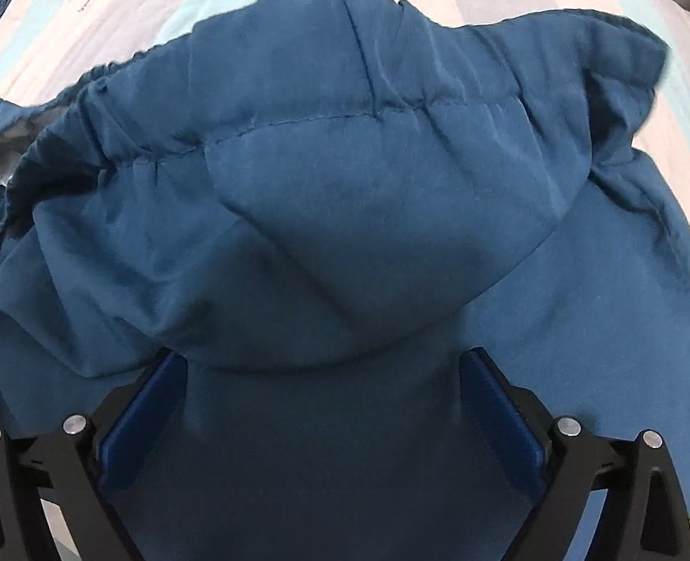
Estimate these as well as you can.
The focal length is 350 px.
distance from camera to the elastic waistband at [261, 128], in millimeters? 98 mm
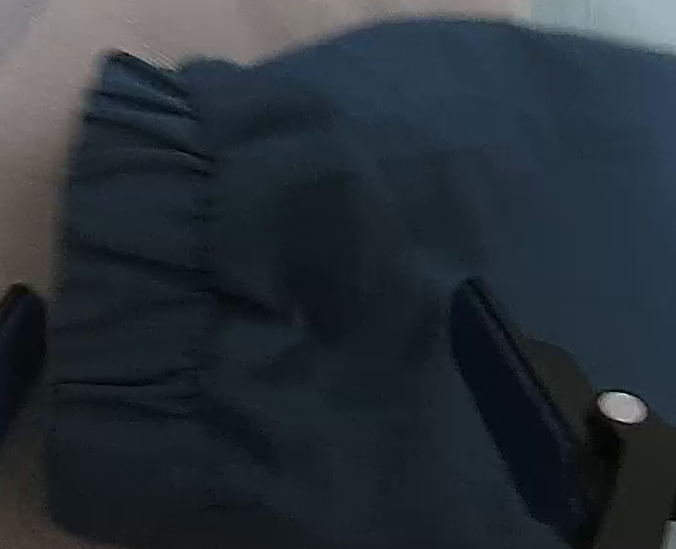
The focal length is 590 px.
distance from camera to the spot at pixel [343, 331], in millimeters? 133 mm
